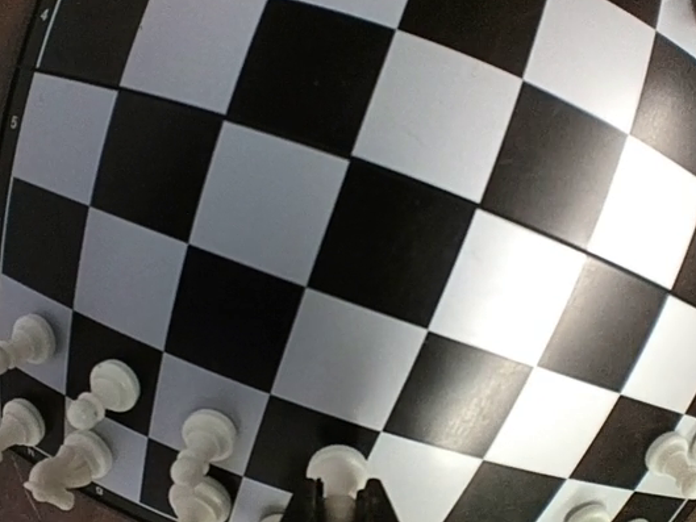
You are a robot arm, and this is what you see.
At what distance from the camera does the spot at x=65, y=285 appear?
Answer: 11.0 centimetres
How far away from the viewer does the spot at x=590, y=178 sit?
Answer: 9.7 centimetres
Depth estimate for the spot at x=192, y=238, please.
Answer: 10.5 centimetres
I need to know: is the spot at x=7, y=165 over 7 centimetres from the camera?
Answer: yes
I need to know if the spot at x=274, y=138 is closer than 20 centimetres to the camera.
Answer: yes
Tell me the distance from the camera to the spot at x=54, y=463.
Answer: 10.1 centimetres
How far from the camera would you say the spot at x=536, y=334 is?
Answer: 10.6 centimetres
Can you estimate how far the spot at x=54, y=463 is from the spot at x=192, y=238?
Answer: 8.0 centimetres
